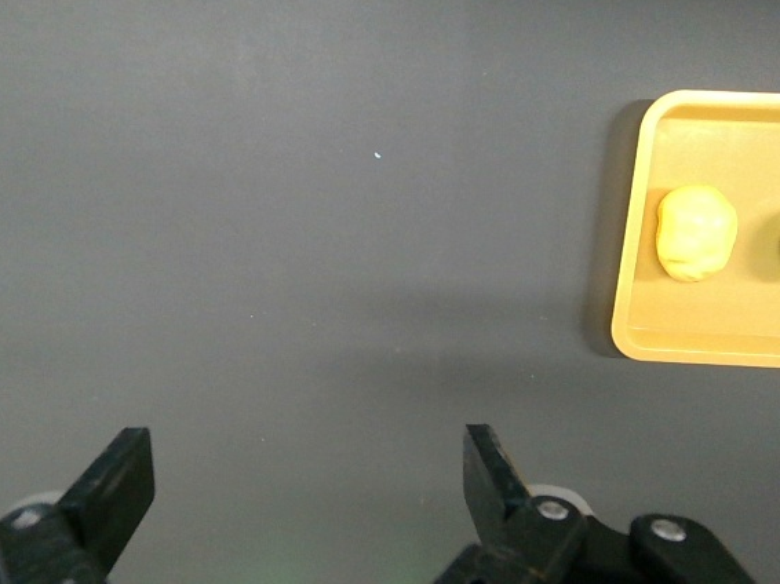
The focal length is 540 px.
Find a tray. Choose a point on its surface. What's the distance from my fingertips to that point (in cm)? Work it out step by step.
Where the fingertips would meet: pixel (309, 461), depth ~ 16.4 cm
Tray: pixel (702, 137), depth ~ 51.4 cm
Ahead = object depth - fingertip depth = 51.4 - 16.4 = 35.0 cm
Right of the fingertips ~ 35.9 cm
Down from the fingertips ~ -18.1 cm
Straight-line distance = sqrt(ahead**2 + right**2 + down**2) = sqrt(35.0**2 + 35.9**2 + (-18.1)**2) = 53.3 cm
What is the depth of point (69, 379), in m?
0.60
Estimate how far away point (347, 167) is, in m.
0.54
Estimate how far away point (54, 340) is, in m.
0.59
